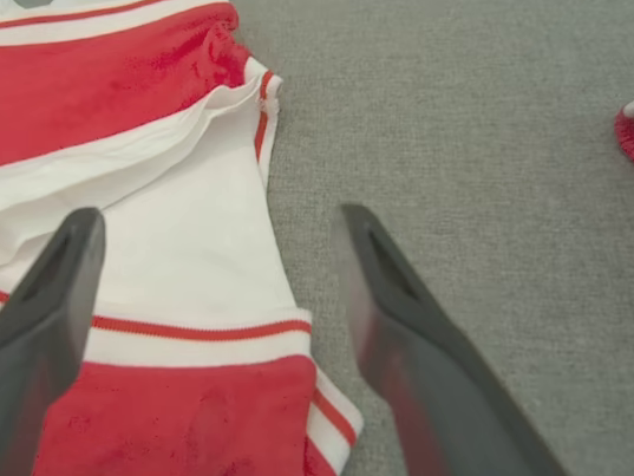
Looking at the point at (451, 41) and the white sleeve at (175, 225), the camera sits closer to the white sleeve at (175, 225).
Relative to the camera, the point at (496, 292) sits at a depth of 197 millimetres.
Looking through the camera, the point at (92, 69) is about 245 millimetres away.
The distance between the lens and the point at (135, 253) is 193 millimetres.
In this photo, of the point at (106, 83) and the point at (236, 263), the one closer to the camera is the point at (236, 263).
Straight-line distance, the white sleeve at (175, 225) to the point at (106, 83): 86 millimetres.
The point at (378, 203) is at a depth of 215 millimetres.
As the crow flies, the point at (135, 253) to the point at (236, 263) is 35 millimetres.
